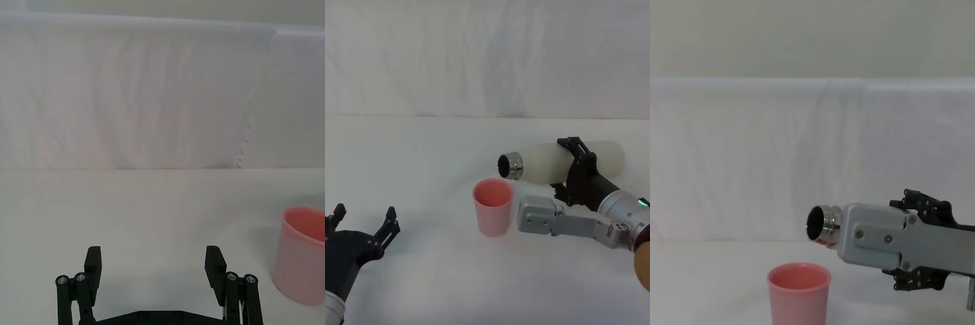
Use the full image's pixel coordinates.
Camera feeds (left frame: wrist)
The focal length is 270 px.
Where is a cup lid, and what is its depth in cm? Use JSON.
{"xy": [313, 254], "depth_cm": 27.0}
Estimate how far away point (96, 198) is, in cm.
49.7
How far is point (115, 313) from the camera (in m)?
0.282
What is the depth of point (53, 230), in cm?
40.5
